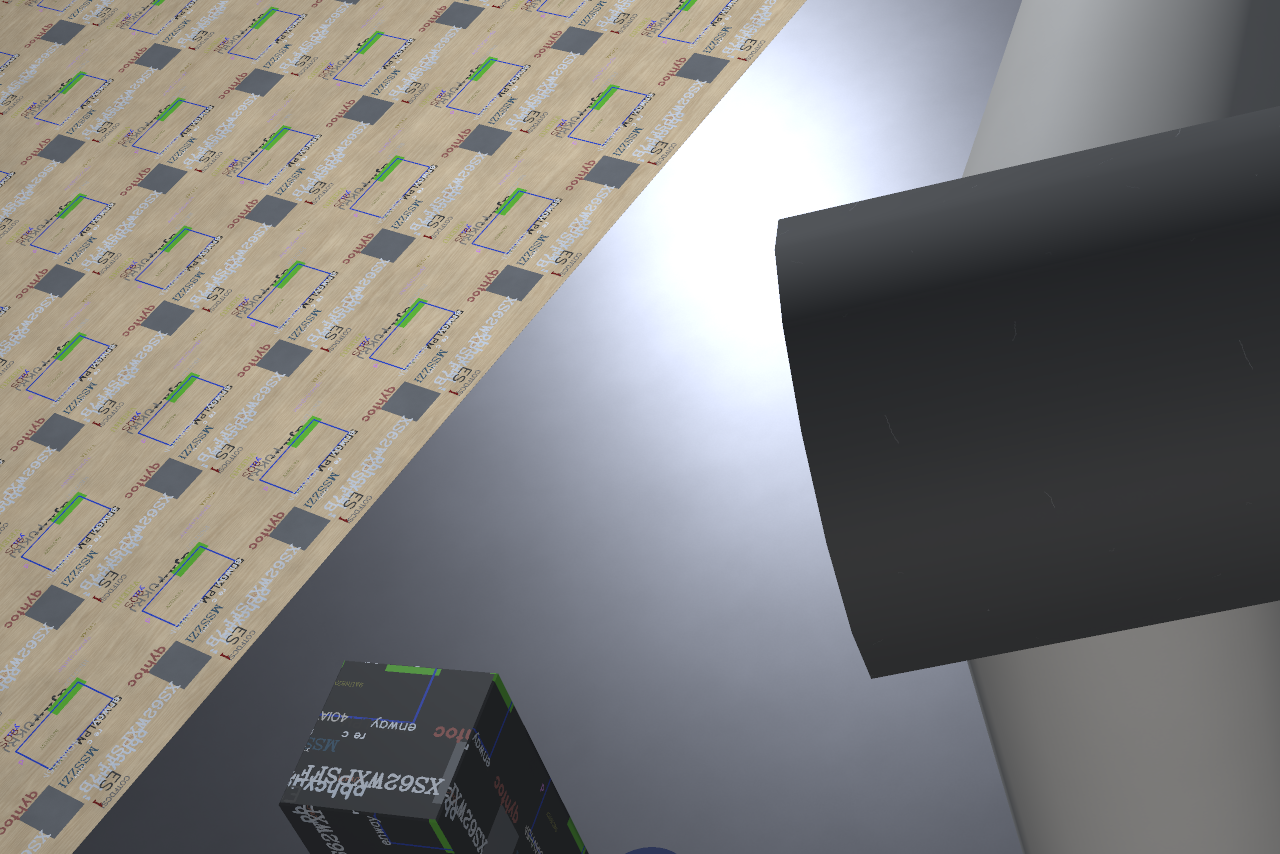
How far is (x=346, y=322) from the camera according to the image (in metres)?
2.719

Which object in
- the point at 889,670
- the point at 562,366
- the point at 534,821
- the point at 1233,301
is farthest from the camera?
the point at 562,366

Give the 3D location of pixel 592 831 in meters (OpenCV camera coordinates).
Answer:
(-0.022, 0.188, 1.120)

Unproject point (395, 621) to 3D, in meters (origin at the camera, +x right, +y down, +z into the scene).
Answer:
(-0.126, 0.101, 1.247)

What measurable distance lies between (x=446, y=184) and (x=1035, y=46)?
7.521ft

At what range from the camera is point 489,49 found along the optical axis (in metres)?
3.012

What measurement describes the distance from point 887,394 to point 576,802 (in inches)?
27.04

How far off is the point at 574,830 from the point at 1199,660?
497mm

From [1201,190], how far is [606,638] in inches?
29.38

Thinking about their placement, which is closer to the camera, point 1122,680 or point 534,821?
point 1122,680

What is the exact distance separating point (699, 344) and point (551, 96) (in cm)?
162.5

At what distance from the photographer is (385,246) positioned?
2795 mm

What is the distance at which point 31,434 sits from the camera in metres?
2.733

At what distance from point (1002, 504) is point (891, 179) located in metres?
0.922

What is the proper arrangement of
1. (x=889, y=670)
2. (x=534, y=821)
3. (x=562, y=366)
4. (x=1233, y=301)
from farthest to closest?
(x=562, y=366) > (x=534, y=821) > (x=889, y=670) > (x=1233, y=301)

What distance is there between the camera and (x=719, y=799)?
111.4 centimetres

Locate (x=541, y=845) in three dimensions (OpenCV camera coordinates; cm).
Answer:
(-3.9, 16.7, 96.1)

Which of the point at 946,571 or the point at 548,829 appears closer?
the point at 946,571

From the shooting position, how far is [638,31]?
2953mm

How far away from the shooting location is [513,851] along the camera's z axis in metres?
0.938

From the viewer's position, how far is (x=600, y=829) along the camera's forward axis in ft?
3.675

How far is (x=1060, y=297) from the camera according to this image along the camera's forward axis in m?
0.475

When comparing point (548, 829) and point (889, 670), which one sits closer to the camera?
point (889, 670)
